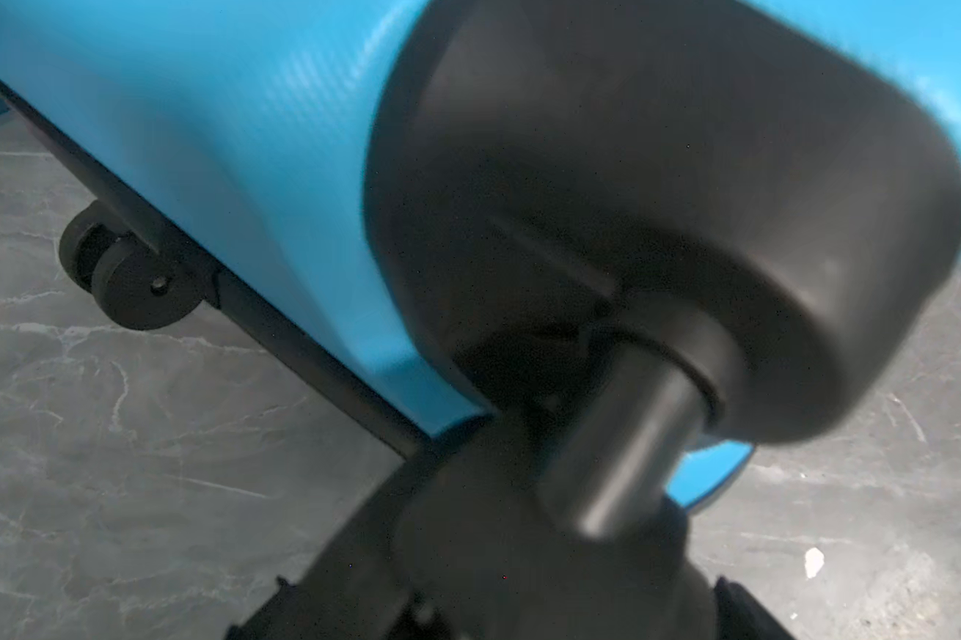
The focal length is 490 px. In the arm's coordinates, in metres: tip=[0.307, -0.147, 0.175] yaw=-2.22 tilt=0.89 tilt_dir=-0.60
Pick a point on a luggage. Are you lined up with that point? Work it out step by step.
Luggage: pixel (183, 40)
Spot straight below the gripper: (533, 587)
Offset right in the image ≈ -0.043 m
Offset up in the image ≈ 0.073 m
Image right, in the arm's axes = (cos(yaw), sin(yaw)) = (cos(-2.22), sin(-2.22)) = (-0.605, -0.797)
Image up, in the arm's axes = (-sin(yaw), cos(yaw)) = (0.797, -0.605)
Move = offset right × image right + offset up × image up = -0.043 × (-0.605, -0.797) + 0.073 × (0.797, -0.605) = (0.084, -0.010) m
Target = tip + move = (0.307, -0.147) + (0.084, -0.010) = (0.391, -0.157) m
Distance to move = √(0.084² + (-0.010)²) = 0.085 m
Lined up (within 0.02 m)? 0.085 ≥ 0.02, so no
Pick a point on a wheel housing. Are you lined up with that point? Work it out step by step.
Wheel housing: pixel (663, 193)
Spot straight below the gripper: (533, 587)
Offset right in the image ≈ 0.021 m
Offset up in the image ≈ 0.044 m
Image right, in the arm's axes = (cos(yaw), sin(yaw)) = (cos(-2.22), sin(-2.22)) = (-0.605, -0.797)
Image up, in the arm's axes = (-sin(yaw), cos(yaw)) = (0.797, -0.605)
Move = offset right × image right + offset up × image up = 0.021 × (-0.605, -0.797) + 0.044 × (0.797, -0.605) = (0.022, -0.043) m
Target = tip + move = (0.307, -0.147) + (0.022, -0.043) = (0.329, -0.190) m
Distance to move = √(0.022² + (-0.043)²) = 0.048 m
Lined up (within 0.02 m)? 0.048 ≥ 0.02, so no
